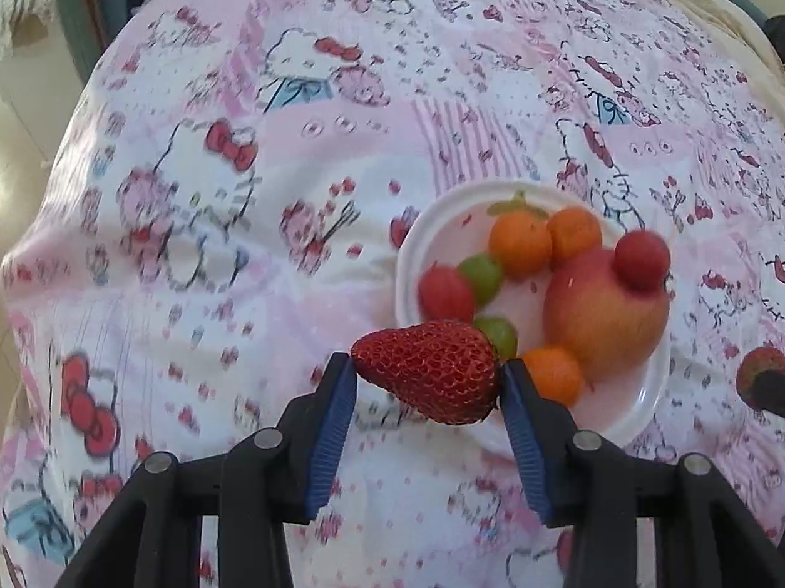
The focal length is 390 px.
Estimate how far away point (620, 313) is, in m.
0.187
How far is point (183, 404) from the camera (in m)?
0.160
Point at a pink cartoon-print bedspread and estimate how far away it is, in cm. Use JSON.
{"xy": [300, 86], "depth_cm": 26.8}
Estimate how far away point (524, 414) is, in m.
0.089
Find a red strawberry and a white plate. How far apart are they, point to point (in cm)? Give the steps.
Red strawberry: at (439, 368), depth: about 11.2 cm
White plate: at (449, 230), depth: about 25.1 cm
Difference in the image plane: about 5.6 cm
Depth difference = 25.1 - 11.2 = 13.9 cm
Straight-line distance = sqrt(difference in the image plane^2 + depth difference^2) = sqrt(5.6^2 + 13.9^2) = 15.0 cm
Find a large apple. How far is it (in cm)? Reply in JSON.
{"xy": [606, 306], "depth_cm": 19.0}
